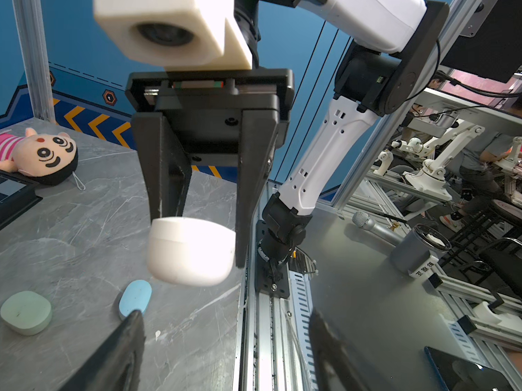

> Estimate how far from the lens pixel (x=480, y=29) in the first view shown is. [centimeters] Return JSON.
{"answer_cm": 65}
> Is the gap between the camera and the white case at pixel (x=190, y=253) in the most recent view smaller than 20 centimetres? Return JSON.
{"answer": true}
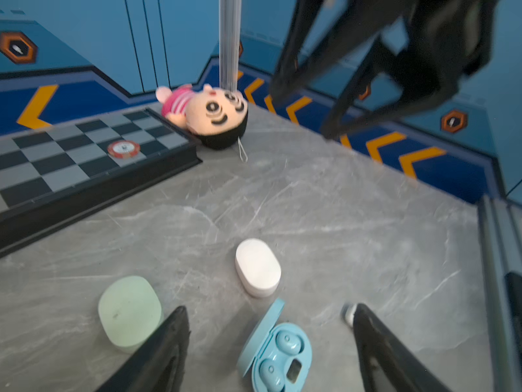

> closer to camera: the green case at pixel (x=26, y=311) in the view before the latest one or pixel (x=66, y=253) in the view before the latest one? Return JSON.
{"answer": "green case at pixel (x=26, y=311) in the view before the latest one"}
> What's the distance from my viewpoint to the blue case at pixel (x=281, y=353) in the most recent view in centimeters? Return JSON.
{"answer_cm": 18}
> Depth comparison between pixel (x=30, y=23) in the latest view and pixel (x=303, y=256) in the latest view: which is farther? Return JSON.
{"answer": "pixel (x=30, y=23) in the latest view"}
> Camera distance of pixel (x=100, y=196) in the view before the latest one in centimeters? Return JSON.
{"answer_cm": 49}
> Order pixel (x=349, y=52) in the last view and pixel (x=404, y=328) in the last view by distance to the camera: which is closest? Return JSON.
{"answer": "pixel (x=349, y=52) in the last view"}
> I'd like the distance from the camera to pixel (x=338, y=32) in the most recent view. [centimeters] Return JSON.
{"answer_cm": 9}
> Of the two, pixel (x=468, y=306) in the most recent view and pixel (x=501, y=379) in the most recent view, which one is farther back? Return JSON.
{"answer": "pixel (x=468, y=306) in the most recent view"}
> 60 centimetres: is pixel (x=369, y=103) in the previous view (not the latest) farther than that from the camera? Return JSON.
{"answer": false}
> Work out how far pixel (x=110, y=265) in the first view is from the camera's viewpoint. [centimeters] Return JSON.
{"answer_cm": 38}
